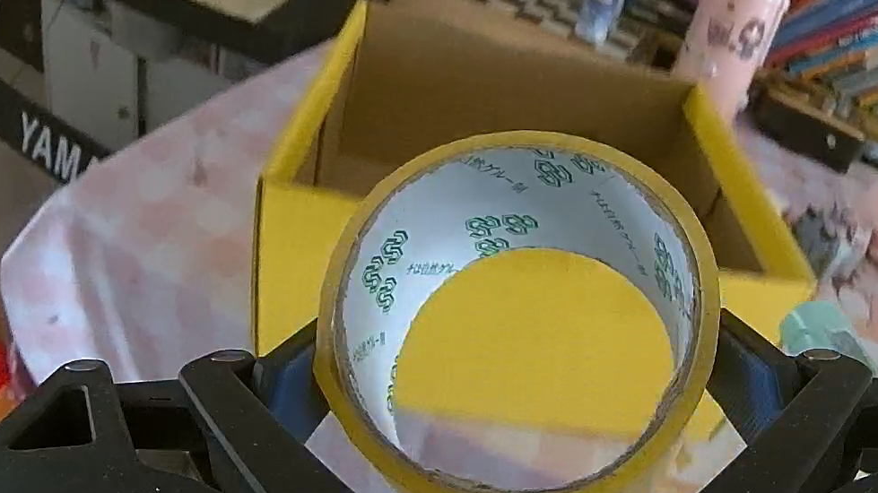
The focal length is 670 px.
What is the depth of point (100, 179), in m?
0.359
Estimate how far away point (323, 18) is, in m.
0.620
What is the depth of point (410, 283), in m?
0.148
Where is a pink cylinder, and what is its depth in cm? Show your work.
Position in the image: (733, 28)
Edge pixels: (690, 24), (764, 59)
Span in the image = √((764 − 690)² + (59 − 24)²) = 82 px
Real span ≈ 8.4 cm
Distance from the camera = focal length × real span ÷ span in the image = 670 × 8.4 ÷ 82 = 68.6 cm
